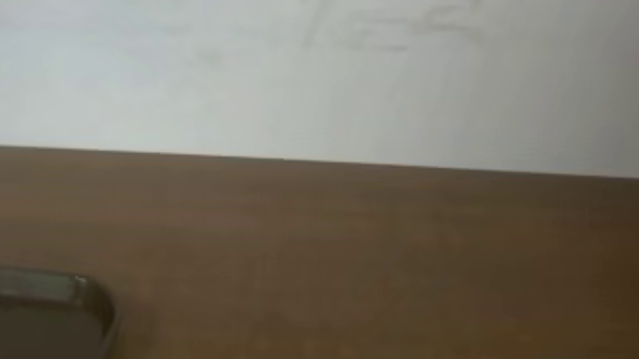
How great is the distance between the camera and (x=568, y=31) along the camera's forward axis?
0.591 m

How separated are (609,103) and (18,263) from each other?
529 millimetres

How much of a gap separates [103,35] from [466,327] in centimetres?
40.7

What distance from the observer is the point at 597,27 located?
0.591 meters

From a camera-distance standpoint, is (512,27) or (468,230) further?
(512,27)

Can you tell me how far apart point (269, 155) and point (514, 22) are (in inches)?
9.72

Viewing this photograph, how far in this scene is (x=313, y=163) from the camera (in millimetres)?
627

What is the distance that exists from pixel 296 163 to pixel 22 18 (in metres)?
0.295

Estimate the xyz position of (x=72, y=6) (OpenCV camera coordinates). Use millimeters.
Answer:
(-228, -160, 561)

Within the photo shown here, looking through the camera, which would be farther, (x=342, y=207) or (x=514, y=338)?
(x=342, y=207)

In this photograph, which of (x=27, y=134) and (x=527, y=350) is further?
(x=27, y=134)

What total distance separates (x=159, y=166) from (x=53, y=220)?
5.26 inches

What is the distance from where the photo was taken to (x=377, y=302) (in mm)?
423

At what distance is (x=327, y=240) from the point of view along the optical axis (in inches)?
19.43

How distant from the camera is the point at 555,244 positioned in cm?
51.8

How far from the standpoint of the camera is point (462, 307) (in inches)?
16.87

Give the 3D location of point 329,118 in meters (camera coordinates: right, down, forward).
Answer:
(0.007, -0.057, 0.616)

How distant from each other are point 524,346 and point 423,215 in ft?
0.554

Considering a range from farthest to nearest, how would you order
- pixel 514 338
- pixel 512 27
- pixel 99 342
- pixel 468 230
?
pixel 512 27
pixel 468 230
pixel 514 338
pixel 99 342

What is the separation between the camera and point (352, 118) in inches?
24.30

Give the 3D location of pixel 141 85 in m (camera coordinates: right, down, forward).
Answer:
(-0.172, -0.091, 0.594)

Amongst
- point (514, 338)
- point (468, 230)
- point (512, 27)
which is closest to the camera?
point (514, 338)

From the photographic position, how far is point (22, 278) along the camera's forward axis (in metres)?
0.390
